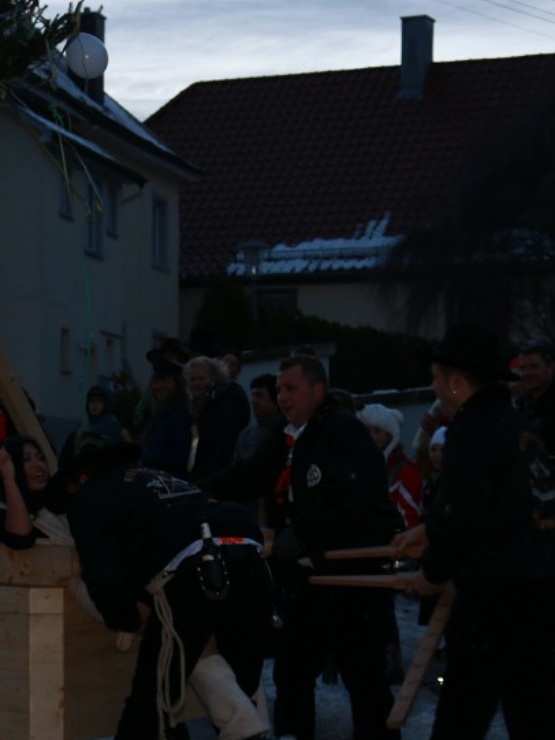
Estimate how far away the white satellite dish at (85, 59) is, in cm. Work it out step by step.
Edges: (86, 32), (87, 80)
True span ≈ 21.1 cm
Span in the image = √((87 - 86)² + (80 - 32)²) = 48 px
Focal length ≈ 1890 px
Distance from the camera = focal length · true span / span in the image = 1890 · 21.1 / 48 = 830.8 cm
